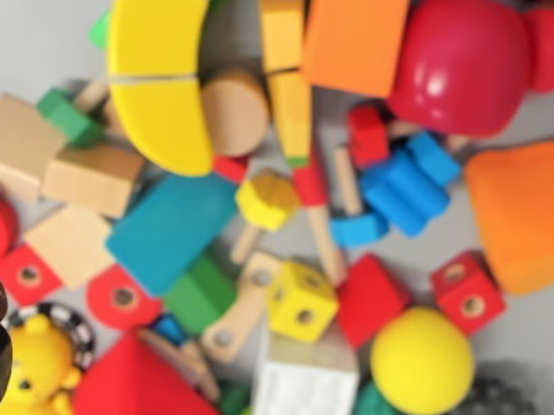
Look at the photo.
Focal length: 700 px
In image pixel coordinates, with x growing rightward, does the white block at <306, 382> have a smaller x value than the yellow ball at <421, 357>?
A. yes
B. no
A. yes

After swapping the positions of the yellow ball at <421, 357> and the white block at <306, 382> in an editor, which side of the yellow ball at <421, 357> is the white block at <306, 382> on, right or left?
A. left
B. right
B. right

